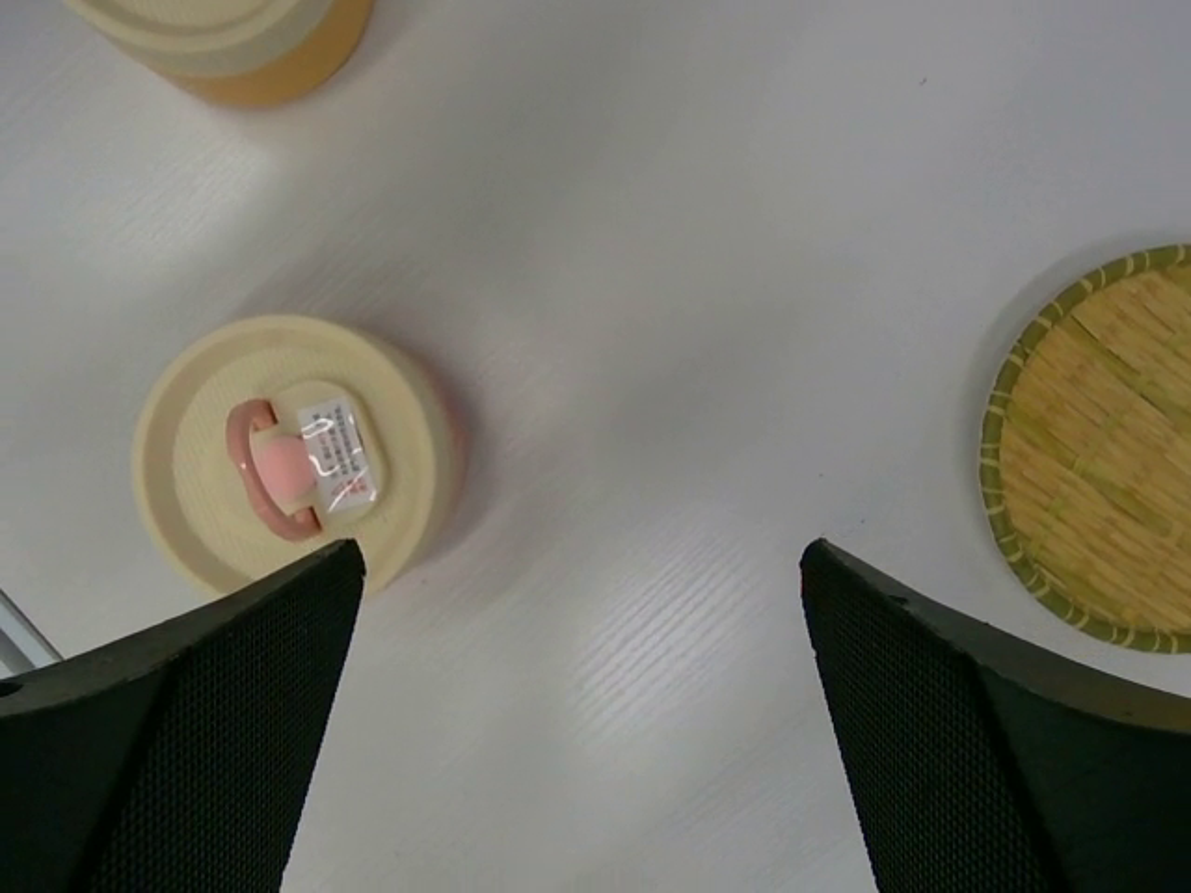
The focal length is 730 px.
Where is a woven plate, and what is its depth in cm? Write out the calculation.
Position in the image: (1085, 438)
Endpoints: (1085, 278), (1085, 631)
Size in pixels = 631 - 278 = 353 px
True size ≈ 15.5 cm
Depth = focal length · true size / size in pixels = 730 · 15.5 / 353 = 32.1 cm
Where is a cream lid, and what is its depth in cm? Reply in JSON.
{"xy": [200, 38], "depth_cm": 26.6}
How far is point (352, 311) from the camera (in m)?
0.33
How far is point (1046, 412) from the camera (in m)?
0.32
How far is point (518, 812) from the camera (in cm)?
34.5
